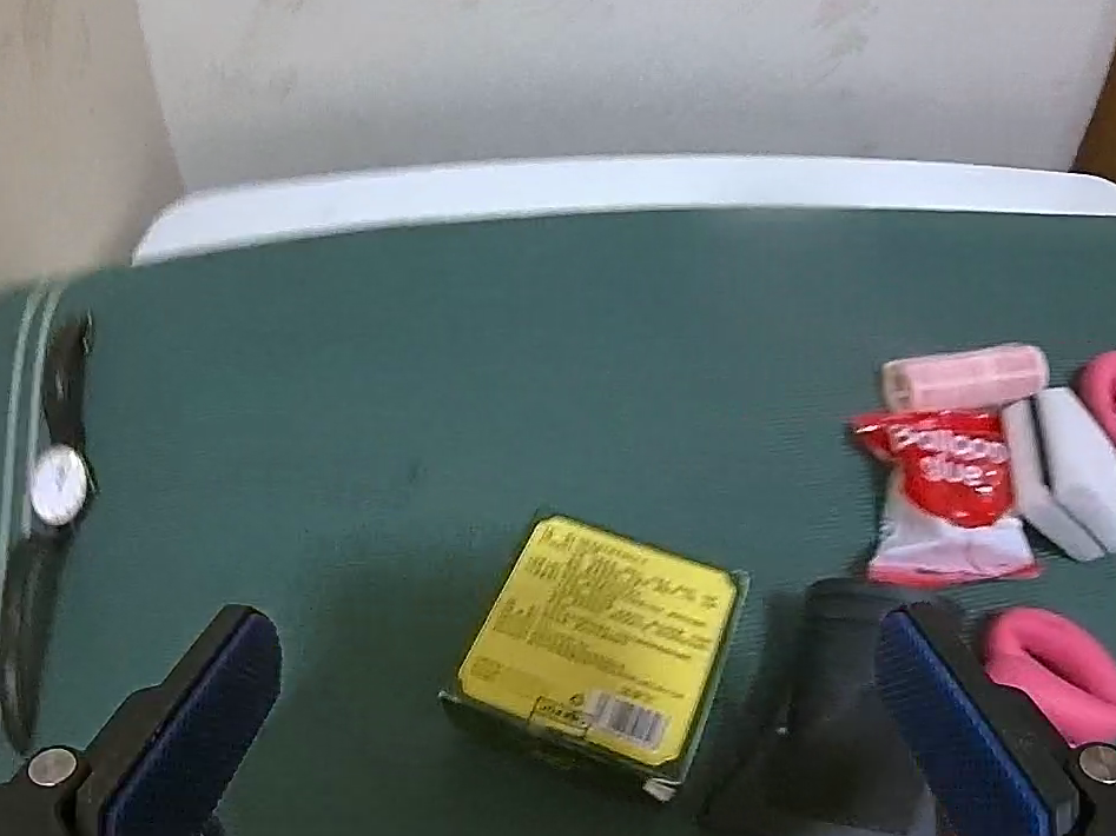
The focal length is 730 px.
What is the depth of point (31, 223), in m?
0.299
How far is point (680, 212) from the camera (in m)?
0.312
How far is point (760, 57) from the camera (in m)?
0.494
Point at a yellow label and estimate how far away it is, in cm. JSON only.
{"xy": [600, 637], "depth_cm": 18.0}
